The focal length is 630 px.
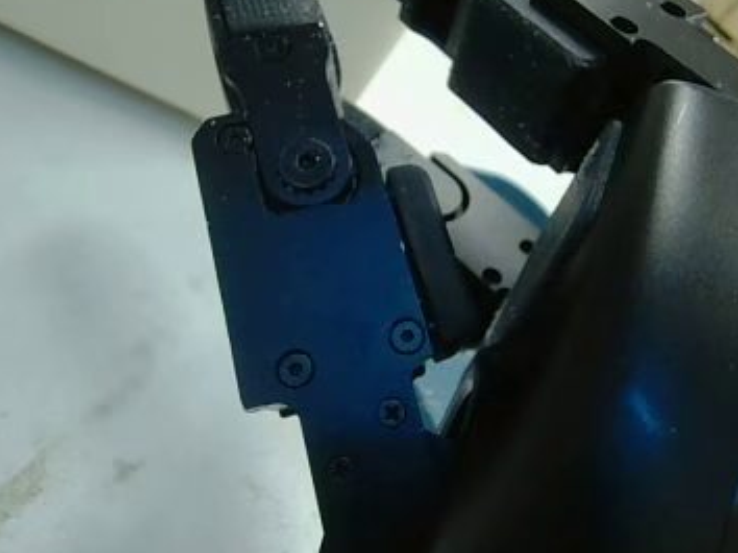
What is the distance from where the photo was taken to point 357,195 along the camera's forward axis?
8.1 cm

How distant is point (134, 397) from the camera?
18.1cm

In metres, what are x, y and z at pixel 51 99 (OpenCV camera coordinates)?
(-0.110, -0.062, 0.231)

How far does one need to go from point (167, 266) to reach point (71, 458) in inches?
2.71

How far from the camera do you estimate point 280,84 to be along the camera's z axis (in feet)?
0.265

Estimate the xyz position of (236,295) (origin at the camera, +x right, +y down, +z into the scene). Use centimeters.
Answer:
(-1.6, 0.2, 8.0)

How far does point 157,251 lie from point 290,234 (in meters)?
0.149

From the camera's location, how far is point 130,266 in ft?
0.678

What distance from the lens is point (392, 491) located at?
0.077m

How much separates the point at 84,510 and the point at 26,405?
0.096ft

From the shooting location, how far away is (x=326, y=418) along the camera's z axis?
0.255 ft

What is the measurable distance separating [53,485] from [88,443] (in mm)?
12

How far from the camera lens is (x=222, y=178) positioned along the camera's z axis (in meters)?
0.081

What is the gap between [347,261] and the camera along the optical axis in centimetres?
7.9

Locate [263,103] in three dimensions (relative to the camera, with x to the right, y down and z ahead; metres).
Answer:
(-0.013, -0.022, 0.081)

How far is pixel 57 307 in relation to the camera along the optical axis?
186 mm

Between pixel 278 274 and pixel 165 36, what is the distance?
180 mm

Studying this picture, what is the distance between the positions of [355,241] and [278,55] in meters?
0.026
